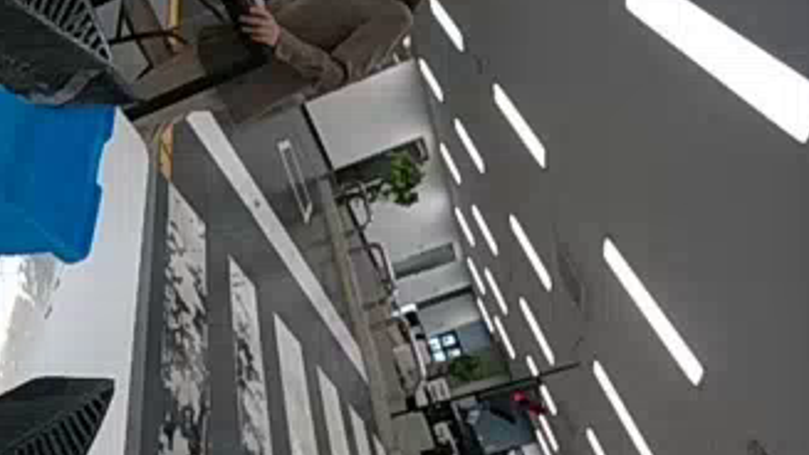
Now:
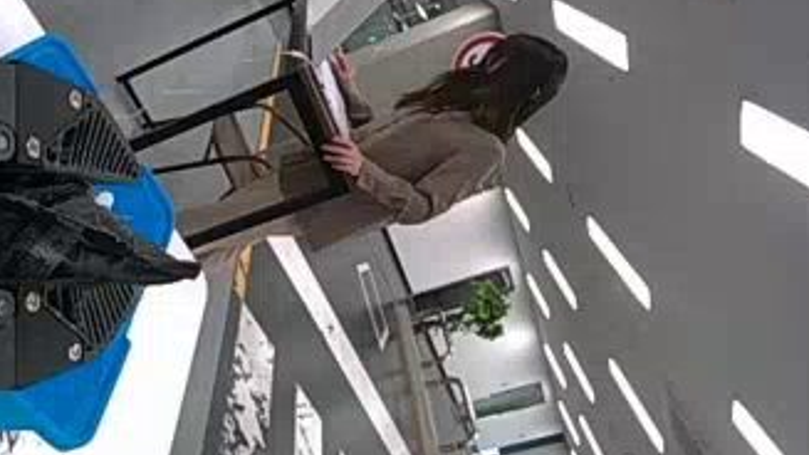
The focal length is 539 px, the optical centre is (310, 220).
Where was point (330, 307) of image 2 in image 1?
[254, 184]
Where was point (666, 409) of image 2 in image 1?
[554, 252]
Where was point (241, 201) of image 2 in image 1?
[160, 78]
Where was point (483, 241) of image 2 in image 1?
[400, 113]
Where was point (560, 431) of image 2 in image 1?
[468, 283]
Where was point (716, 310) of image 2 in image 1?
[597, 163]
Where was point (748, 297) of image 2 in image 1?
[623, 150]
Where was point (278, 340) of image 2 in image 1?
[207, 216]
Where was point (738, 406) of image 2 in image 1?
[608, 243]
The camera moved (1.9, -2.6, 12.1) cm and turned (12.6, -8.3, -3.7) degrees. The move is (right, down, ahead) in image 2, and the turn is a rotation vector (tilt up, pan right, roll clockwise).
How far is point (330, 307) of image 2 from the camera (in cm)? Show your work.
Same point in image 1: (254, 184)
Lens distortion: small
With the camera's turn undone = (254, 184) rotated by (-12.6, 8.3, 3.7) degrees = (331, 302)
Parallax in y = 302 - 307 = -5 px, too small to triangulate
Estimated depth: about 488.6 cm
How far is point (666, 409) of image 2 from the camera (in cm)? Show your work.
Same point in image 1: (554, 252)
Lens distortion: small
With the camera's turn undone = (554, 252) rotated by (-12.6, 8.3, 3.7) degrees = (662, 404)
Parallax in y = 404 - 409 = -5 px, too small to triangulate
Estimated depth: about 549.2 cm
